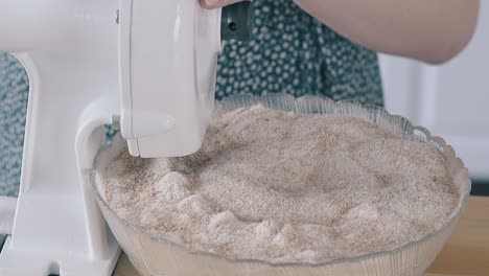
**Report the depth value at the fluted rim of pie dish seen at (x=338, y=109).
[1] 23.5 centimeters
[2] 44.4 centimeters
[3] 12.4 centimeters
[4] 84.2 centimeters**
4

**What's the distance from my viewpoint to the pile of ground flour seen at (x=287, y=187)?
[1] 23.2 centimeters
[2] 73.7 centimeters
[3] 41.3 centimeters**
2

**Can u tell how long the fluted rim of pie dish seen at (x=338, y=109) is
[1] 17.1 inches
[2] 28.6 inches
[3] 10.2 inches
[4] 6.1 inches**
3

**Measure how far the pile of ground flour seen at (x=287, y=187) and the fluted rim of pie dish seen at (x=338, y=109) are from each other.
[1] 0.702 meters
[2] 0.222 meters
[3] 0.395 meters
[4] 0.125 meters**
4

